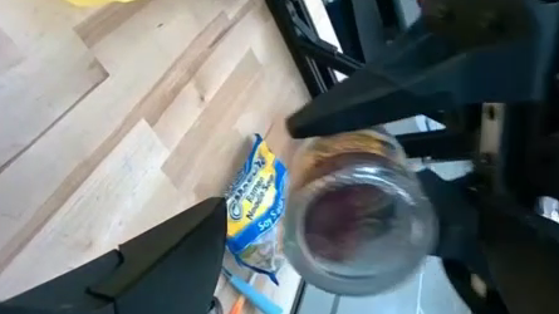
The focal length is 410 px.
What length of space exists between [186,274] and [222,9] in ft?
1.44

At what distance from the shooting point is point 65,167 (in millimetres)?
305

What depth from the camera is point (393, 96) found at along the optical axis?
0.392ft

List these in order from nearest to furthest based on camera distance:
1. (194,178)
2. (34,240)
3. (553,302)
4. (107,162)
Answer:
(553,302)
(34,240)
(107,162)
(194,178)

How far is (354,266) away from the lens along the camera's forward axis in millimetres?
112

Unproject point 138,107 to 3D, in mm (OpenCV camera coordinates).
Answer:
(-121, -43, 363)

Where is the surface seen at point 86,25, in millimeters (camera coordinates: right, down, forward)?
(-150, -103, 328)

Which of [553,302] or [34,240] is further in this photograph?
[34,240]

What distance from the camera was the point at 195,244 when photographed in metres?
0.09

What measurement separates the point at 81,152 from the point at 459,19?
0.28 meters

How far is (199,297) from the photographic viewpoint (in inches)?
3.58

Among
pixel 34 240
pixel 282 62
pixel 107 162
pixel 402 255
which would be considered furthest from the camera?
pixel 282 62

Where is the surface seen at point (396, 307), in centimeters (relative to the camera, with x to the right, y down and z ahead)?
(89.4, 114.3, 306.3)

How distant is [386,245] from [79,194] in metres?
0.27

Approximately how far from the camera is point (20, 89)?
0.28 meters

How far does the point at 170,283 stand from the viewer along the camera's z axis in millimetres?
78

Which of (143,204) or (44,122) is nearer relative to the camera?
(44,122)

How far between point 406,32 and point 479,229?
80mm

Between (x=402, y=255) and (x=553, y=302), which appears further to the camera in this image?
(x=402, y=255)

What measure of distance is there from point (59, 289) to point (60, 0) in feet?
1.02

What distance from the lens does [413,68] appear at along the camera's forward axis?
0.12 m

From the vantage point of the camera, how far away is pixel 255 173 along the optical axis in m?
0.45

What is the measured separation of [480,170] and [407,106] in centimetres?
6.3
